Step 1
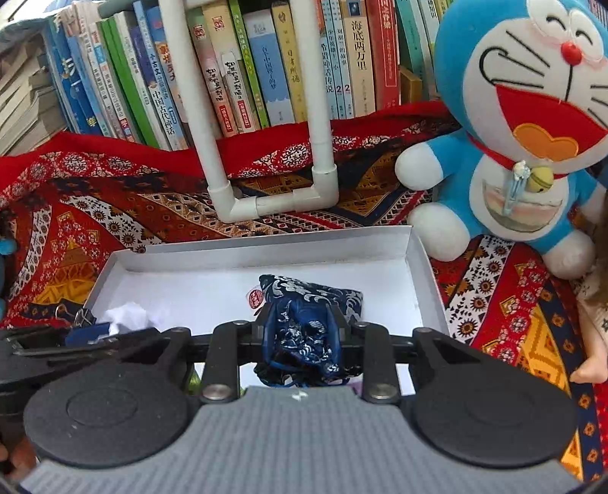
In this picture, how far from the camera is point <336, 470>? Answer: 3.5 centimeters
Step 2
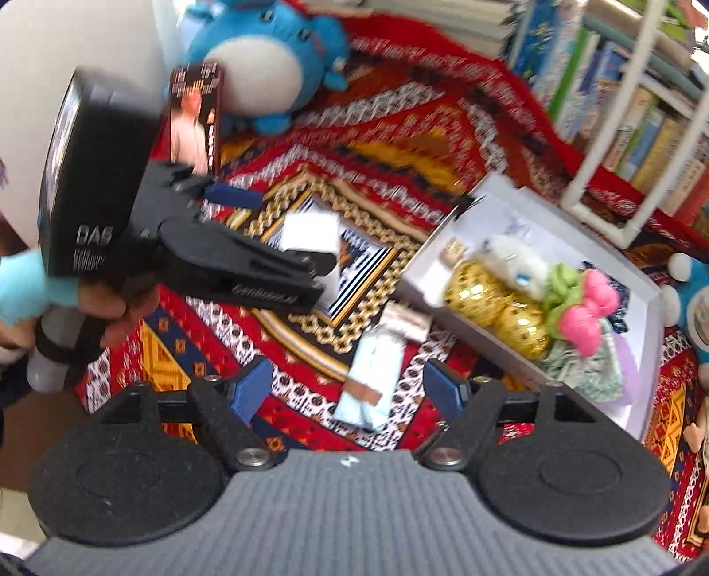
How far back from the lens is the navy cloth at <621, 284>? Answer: 30.0 centimeters
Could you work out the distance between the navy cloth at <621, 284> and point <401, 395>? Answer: 30.1 centimeters
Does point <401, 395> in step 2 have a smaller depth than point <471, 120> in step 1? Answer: Nope
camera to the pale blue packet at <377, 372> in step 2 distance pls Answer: 25.8 centimeters
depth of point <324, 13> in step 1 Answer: 19.3 centimeters
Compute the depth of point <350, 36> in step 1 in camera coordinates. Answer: 20.9 centimeters
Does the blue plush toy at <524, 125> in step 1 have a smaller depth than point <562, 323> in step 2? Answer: Yep
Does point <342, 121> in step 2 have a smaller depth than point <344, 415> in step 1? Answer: Nope
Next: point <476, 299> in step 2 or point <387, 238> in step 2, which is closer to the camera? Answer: Point <476, 299> in step 2
